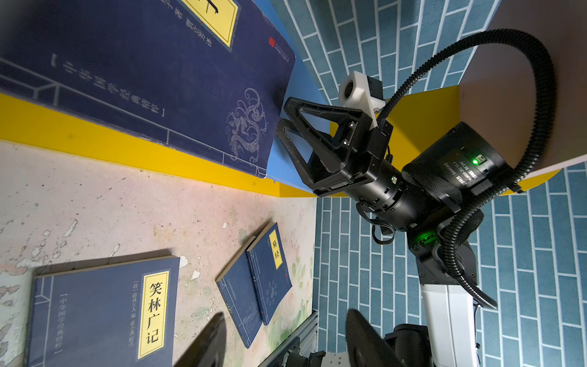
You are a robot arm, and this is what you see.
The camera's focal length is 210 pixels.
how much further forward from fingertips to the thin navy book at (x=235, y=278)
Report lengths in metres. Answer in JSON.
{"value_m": 0.234}
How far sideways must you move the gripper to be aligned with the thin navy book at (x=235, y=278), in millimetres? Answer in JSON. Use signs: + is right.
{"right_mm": -93}
